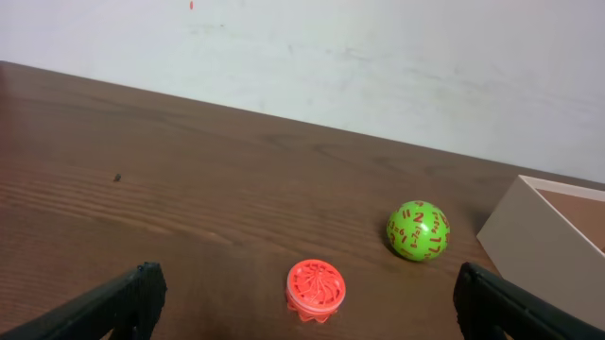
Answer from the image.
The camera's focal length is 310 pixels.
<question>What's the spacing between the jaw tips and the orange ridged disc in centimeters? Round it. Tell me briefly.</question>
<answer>My estimate: 18 centimeters.</answer>
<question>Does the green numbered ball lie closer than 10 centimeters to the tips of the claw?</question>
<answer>No</answer>
